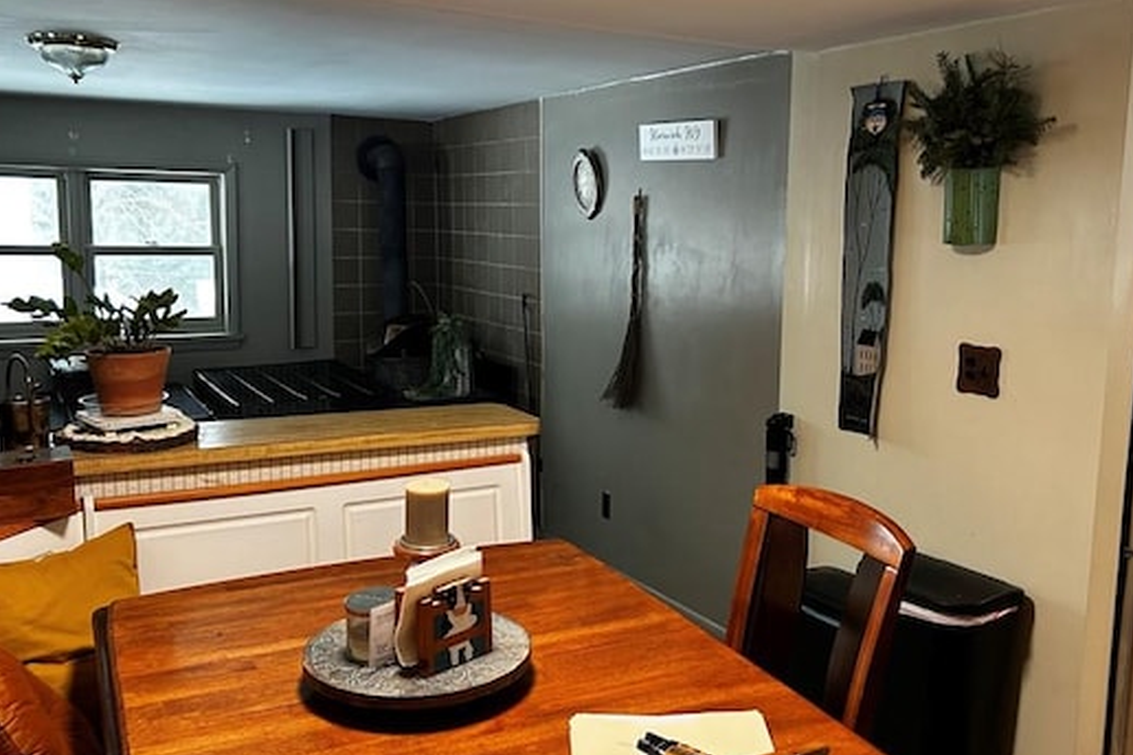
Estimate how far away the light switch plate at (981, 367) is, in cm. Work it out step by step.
Edge pixels: (978, 344), (978, 396)
Physical span ≈ 14.3 cm
Span in pixels = 396 - 344 = 52 px
Focal length ≈ 1020 px
Distance = focal length × physical span / span in pixels = 1020 × 14.3 / 52 = 280.5 cm
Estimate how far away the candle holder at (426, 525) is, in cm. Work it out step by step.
Edge pixels: (425, 477), (425, 561)
Physical span ≈ 14.1 cm
Span in pixels = 561 - 477 = 84 px
Distance = focal length × physical span / span in pixels = 1020 × 14.1 / 84 = 171.2 cm
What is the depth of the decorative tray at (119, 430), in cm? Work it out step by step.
Edge pixels: (56, 433), (198, 433)
Physical span ≈ 34.5 cm
Span in pixels = 198 - 56 = 142 px
Distance = focal length × physical span / span in pixels = 1020 × 34.5 / 142 = 247.8 cm
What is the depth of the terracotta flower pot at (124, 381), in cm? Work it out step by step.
Edge pixels: (87, 362), (170, 362)
Physical span ≈ 20.6 cm
Span in pixels = 170 - 87 = 83 px
Distance = focal length × physical span / span in pixels = 1020 × 20.6 / 83 = 253.2 cm
